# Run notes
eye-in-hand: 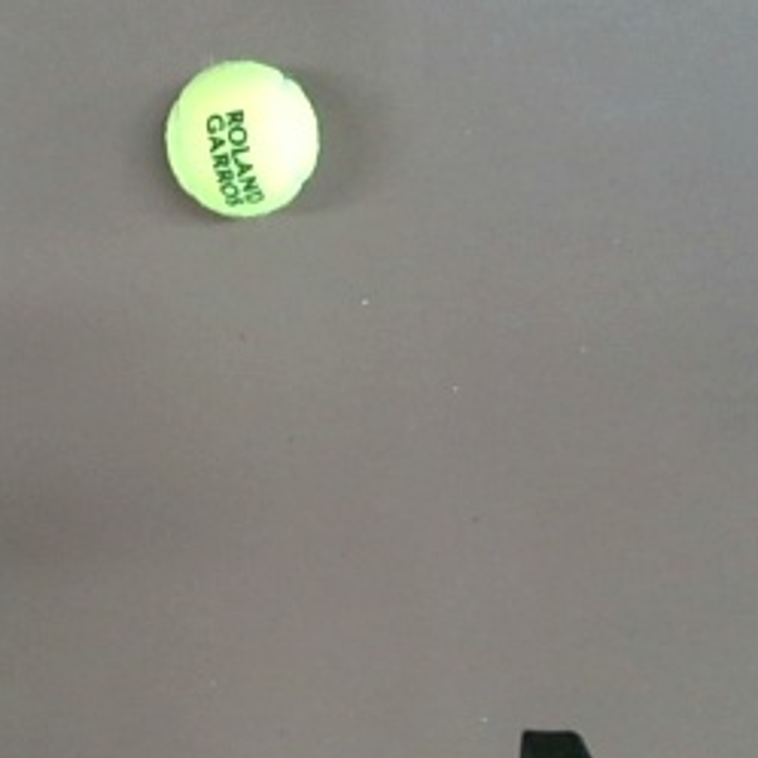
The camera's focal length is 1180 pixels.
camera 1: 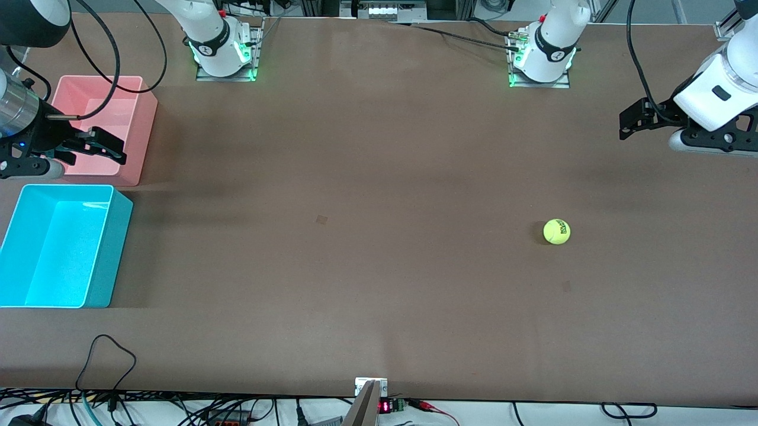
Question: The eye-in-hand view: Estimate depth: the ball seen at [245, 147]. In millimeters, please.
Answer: 513

